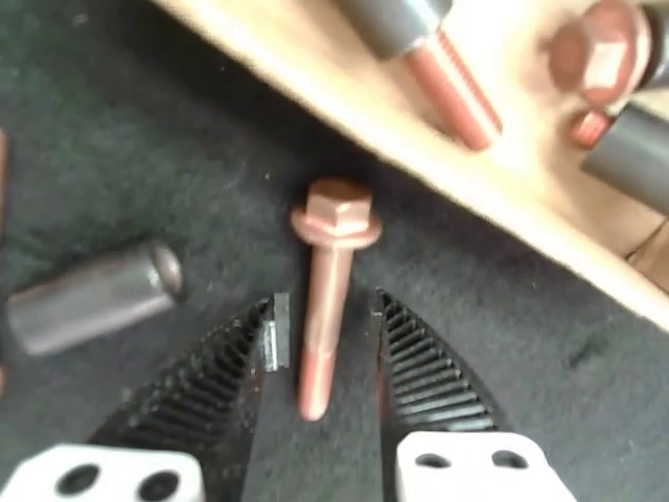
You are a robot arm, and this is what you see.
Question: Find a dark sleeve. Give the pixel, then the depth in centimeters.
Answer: x=95, y=298, 12 cm

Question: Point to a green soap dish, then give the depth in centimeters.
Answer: I can't tell, because I don't see any green soap dish.

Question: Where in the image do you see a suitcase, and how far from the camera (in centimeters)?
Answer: I can't see the suitcase here.

